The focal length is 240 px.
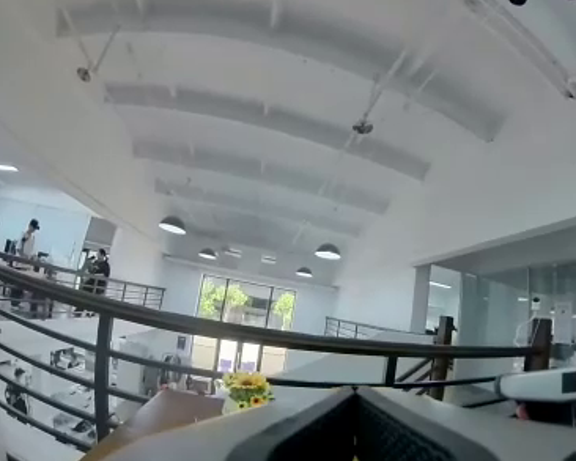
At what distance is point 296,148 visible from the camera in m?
4.55

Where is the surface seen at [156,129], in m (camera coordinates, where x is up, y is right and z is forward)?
(2.034, -2.668, 4.682)

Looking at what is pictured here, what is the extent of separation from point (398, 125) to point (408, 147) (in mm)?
525

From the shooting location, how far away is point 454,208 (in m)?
3.06

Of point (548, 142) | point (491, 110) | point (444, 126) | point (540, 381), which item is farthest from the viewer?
point (444, 126)

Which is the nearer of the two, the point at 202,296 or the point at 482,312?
the point at 482,312

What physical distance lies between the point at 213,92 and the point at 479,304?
6.41m

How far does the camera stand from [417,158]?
151.05 inches

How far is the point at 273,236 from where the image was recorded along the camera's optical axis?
742.2cm

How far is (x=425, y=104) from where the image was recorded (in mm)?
2471

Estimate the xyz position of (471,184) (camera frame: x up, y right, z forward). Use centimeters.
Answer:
(76.9, 255.1, 276.4)

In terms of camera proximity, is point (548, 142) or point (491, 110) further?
point (491, 110)

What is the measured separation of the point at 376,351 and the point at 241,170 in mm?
4953

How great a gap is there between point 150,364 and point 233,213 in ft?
20.80

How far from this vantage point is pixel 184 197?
253.31 inches

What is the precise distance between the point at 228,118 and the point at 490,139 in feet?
12.87

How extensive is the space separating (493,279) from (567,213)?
3288mm

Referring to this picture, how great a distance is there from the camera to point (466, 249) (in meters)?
2.68

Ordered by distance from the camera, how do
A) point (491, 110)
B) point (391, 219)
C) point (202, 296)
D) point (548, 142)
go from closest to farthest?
point (548, 142) → point (491, 110) → point (391, 219) → point (202, 296)

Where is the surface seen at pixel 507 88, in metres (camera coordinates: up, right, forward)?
(1.916, 2.480, 1.964)

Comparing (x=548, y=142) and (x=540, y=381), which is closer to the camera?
(x=540, y=381)

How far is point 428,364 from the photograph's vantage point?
8.381 ft

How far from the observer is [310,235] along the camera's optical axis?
7.21 meters
